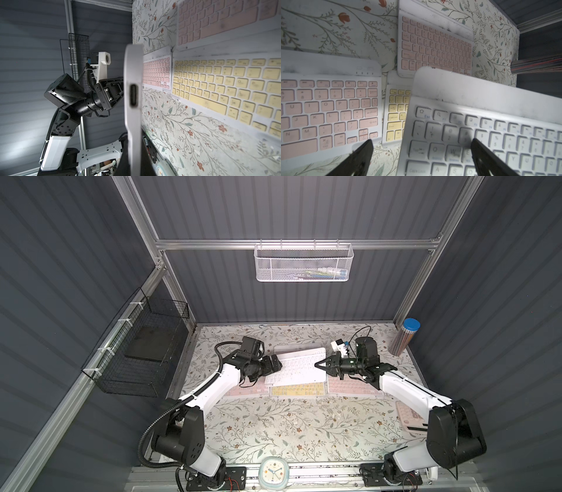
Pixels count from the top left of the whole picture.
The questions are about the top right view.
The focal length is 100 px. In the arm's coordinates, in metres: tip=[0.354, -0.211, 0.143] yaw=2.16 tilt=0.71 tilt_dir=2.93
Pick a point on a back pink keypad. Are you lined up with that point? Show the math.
Back pink keypad: at (432, 44)
Spot straight below the gripper: (421, 143)
Offset right in the image ≈ 0.103 m
Offset up in the image ≈ 0.151 m
Image right, in the arm's axes = (cos(yaw), sin(yaw)) = (cos(2.16), sin(2.16)) = (-0.556, 0.831)
Image up, in the arm's axes = (-sin(yaw), cos(yaw)) = (-0.831, -0.556)
Move = offset right * image right + offset up * image up = 0.103 * (-0.556, 0.831) + 0.151 * (-0.831, -0.556) = (-0.183, 0.002) m
Target = tip + move = (0.354, -0.211) + (-0.183, 0.002) = (0.171, -0.209) m
Length of the move = sqrt((-0.183)^2 + 0.002^2) = 0.183 m
Lined up (within 0.02 m)? 0.183 >= 0.02, so no
